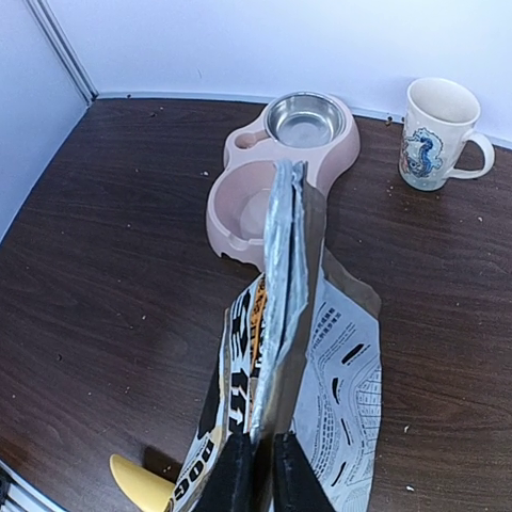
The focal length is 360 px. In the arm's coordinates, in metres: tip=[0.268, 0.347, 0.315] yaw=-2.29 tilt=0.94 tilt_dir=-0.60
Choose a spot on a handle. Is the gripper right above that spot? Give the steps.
Handle: pixel (457, 173)
Spot straight below the gripper: (263, 447)
Gap right in the image ≈ 0.225 m
Gap up in the image ≈ 0.299 m
Image right, in the arm's axes = (cos(yaw), sin(yaw)) = (cos(-2.29), sin(-2.29)) = (-0.659, -0.752)
Image up, in the arm's axes = (-sin(yaw), cos(yaw)) = (0.752, -0.659)
Move = gap right × image right + gap up × image up = 0.225 × (-0.659, -0.752) + 0.299 × (0.752, -0.659) = (0.077, -0.366) m
Goal = tip + move = (0.268, 0.347) + (0.077, -0.366) = (0.345, -0.019) m
Length of the move = √(0.077² + (-0.366)²) = 0.374 m
Lined up (within 0.02 m)? 0.374 ≥ 0.02, so no
